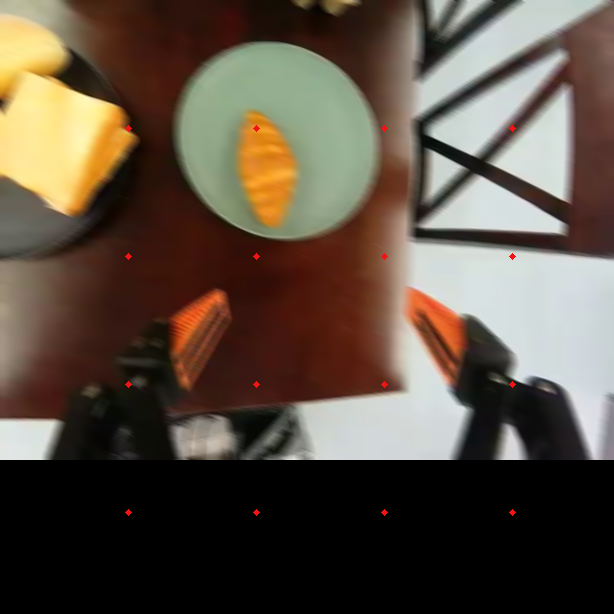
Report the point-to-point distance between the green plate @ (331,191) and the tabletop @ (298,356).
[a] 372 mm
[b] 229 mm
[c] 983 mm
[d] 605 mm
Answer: b
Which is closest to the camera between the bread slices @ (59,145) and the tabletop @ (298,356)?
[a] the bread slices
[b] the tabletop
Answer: a
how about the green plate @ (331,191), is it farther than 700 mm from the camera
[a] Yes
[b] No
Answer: b
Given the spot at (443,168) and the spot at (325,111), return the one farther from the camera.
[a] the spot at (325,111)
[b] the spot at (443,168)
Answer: b
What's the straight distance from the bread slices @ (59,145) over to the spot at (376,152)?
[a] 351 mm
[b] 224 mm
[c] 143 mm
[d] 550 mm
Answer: a
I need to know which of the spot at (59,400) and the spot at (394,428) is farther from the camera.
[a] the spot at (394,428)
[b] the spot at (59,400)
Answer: a
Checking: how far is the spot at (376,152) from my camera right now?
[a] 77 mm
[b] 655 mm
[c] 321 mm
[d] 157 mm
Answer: c
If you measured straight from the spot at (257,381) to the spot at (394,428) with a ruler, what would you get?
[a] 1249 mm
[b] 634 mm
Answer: a
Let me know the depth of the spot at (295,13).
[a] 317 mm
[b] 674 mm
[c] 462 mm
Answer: a
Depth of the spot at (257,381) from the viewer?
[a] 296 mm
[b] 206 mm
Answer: a
